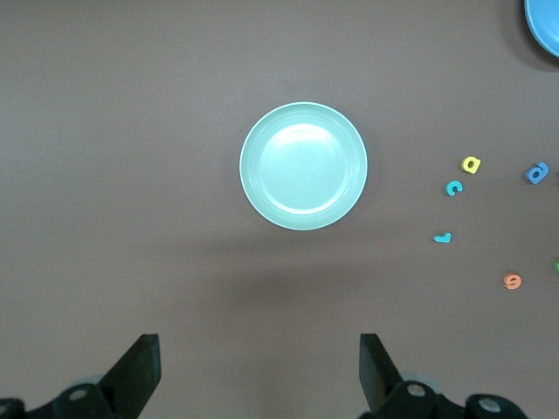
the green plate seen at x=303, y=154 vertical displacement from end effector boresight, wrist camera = up by 12.2 cm
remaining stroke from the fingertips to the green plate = 38.8 cm
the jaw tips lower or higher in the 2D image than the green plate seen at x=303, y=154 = lower
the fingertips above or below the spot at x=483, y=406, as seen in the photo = above
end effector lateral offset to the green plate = right by 4.3 cm
